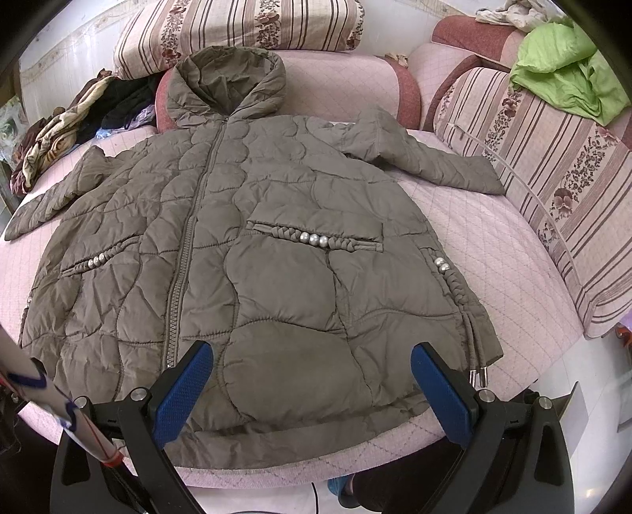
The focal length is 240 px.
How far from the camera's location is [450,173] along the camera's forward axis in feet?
1.372

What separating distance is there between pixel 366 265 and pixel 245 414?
162mm

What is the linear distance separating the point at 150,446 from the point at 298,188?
30.0 centimetres

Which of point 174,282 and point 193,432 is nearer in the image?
point 193,432

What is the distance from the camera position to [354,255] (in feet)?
0.769

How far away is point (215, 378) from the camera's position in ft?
0.464

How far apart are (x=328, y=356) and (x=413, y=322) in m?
0.072

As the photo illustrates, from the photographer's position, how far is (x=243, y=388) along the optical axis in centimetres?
13.6

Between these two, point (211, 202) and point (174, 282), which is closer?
point (174, 282)

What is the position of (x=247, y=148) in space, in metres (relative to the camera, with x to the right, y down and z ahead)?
(-0.120, -0.227, 0.390)

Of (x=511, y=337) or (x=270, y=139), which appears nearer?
(x=511, y=337)

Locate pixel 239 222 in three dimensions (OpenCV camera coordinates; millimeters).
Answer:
(-80, -54, 251)

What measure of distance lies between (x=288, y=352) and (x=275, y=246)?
10.8 cm

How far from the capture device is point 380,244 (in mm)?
247

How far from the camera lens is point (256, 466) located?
124 mm

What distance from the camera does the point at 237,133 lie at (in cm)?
42.5

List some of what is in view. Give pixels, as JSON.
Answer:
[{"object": "padded backrest", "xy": [553, 166]}]

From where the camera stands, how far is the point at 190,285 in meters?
0.195
